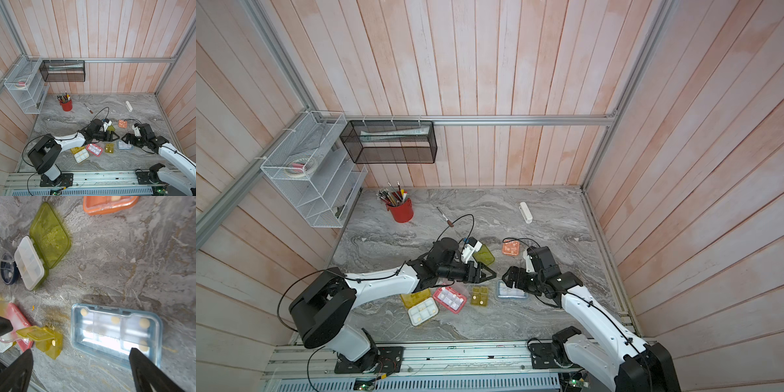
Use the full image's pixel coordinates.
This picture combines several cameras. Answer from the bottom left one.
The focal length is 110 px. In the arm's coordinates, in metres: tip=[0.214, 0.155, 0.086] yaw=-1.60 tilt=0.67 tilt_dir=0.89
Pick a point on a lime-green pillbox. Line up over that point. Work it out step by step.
Lime-green pillbox: at (50, 234)
Spot straight below the gripper: (109, 327)
Offset right in the image ~ -0.119 m
Offset up in the image ~ 0.143 m
Image right, in the arm's axes = (cos(yaw), sin(yaw)) = (cos(-1.60), sin(-1.60)) = (-0.029, -1.000)
Image up, in the arm's axes = (-sin(yaw), cos(yaw)) = (1.000, -0.029)
Move = offset right * image right + offset up * image up = -0.119 * (-0.029, -1.000) + 0.143 * (1.000, -0.029) = (0.146, 0.115) m
Goal = tip + move = (0.214, 0.155) + (0.146, 0.115) = (0.360, 0.270) m
Length of the move = sqrt(0.146**2 + 0.115**2) = 0.186 m
Lined up before the move (within 0.02 m)? 0.186 >= 0.02, so no
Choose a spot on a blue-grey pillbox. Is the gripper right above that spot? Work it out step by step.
Blue-grey pillbox: at (116, 331)
Spot straight below the gripper: (109, 327)
Offset right in the image ~ 0.009 m
Offset up in the image ~ -0.004 m
Image right, in the arm's axes = (cos(yaw), sin(yaw)) = (cos(-1.60), sin(-1.60)) = (-0.029, -1.000)
Image up, in the arm's axes = (-sin(yaw), cos(yaw)) = (1.000, -0.029)
Move = offset right * image right + offset up * image up = 0.009 * (-0.029, -1.000) + (-0.004) * (1.000, -0.029) = (-0.004, -0.009) m
Goal = tip + move = (0.214, 0.155) + (-0.004, -0.009) = (0.210, 0.146) m
Length of the move = sqrt((-0.004)**2 + (-0.009)**2) = 0.010 m
Lined up (within 0.02 m)? 0.010 < 0.02, so yes
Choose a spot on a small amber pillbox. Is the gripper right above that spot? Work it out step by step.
Small amber pillbox: at (50, 345)
Spot straight below the gripper: (109, 327)
Offset right in the image ~ -0.109 m
Offset up in the image ~ -0.050 m
Image right, in the arm's axes = (cos(yaw), sin(yaw)) = (cos(-1.60), sin(-1.60)) = (-0.029, -1.000)
Image up, in the arm's axes = (-sin(yaw), cos(yaw)) = (1.000, -0.029)
Move = offset right * image right + offset up * image up = -0.109 * (-0.029, -1.000) + (-0.050) * (1.000, -0.029) = (-0.047, 0.110) m
Goal = tip + move = (0.214, 0.155) + (-0.047, 0.110) = (0.167, 0.265) m
Length of the move = sqrt((-0.047)**2 + 0.110**2) = 0.120 m
Lined up (within 0.02 m)? 0.120 >= 0.02, so no
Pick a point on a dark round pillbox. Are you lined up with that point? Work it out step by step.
Dark round pillbox: at (8, 272)
Spot straight below the gripper: (109, 327)
Offset right in the image ~ -0.249 m
Offset up in the image ~ 0.082 m
Image right, in the arm's axes = (cos(yaw), sin(yaw)) = (cos(-1.60), sin(-1.60)) = (-0.029, -1.000)
Image up, in the arm's axes = (-sin(yaw), cos(yaw)) = (1.000, -0.029)
Move = offset right * image right + offset up * image up = -0.249 * (-0.029, -1.000) + 0.082 * (1.000, -0.029) = (0.089, 0.247) m
Goal = tip + move = (0.214, 0.155) + (0.089, 0.247) = (0.303, 0.402) m
Length of the move = sqrt(0.089**2 + 0.247**2) = 0.263 m
Lined up (within 0.02 m)? 0.263 >= 0.02, so no
